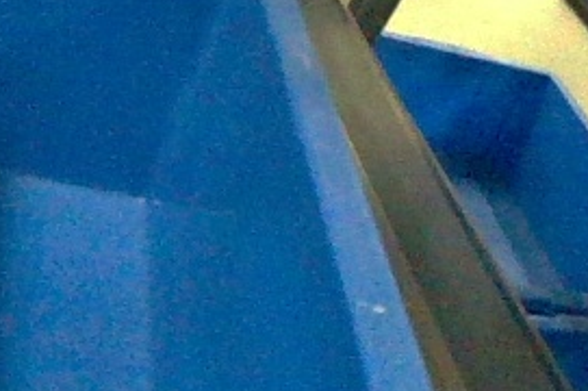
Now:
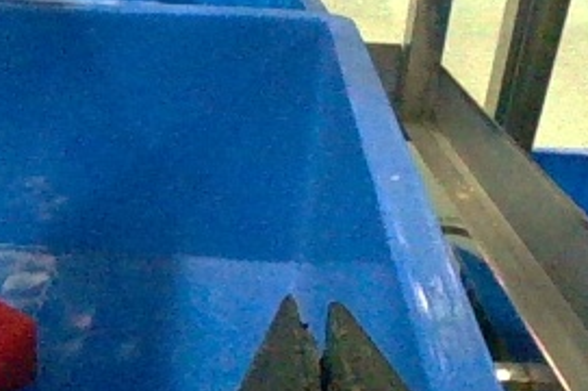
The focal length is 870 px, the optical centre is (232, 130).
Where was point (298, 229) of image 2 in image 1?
[157, 165]
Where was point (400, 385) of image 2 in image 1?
on the gripper
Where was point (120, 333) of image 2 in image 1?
out of view
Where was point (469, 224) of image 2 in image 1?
hidden
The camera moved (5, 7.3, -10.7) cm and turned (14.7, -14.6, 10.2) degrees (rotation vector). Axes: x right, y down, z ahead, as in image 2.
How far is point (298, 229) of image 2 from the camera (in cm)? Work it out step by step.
In image 1: (157, 165)
Lens distortion: small
Corrected for the turn = (157, 165) rotated by (-14.7, 14.6, -10.2) degrees = (411, 391)
Disparity in y = 391 - 229 = 162 px
Pixels from centre = 391 - 130 = 261 px
Depth = (focal length · move down - pixels from centre · move ahead) / disparity = (870 · 7.3 - 261 · (-10.7)) / 162 = (6351 - (-2792.7)) / 162 = 9143.7 / 162 = 56.4 cm
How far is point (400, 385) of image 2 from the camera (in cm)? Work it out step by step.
In image 1: it moves with the camera, so can't triangulate
Depth ≈ 8.3 cm
